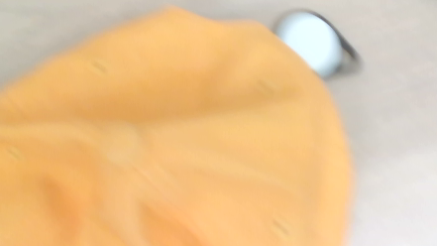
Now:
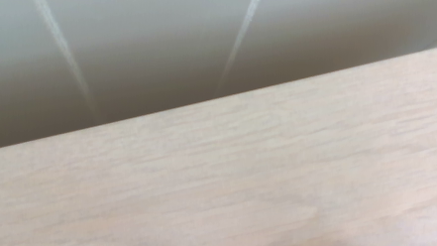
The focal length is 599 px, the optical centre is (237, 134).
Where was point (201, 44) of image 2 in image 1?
out of view
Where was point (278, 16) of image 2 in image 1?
out of view
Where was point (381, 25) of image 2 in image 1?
out of view
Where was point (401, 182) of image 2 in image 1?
out of view
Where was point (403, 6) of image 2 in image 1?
out of view
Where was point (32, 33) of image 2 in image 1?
out of view
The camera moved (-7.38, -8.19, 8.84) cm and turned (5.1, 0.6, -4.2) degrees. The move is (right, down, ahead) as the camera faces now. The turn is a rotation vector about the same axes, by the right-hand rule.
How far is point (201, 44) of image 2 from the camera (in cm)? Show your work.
Match in image 1: out of view, so can't triangulate
Depth ≈ 32.1 cm
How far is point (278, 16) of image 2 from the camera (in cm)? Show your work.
Match in image 1: out of view, so can't triangulate
Depth ≈ 31.6 cm
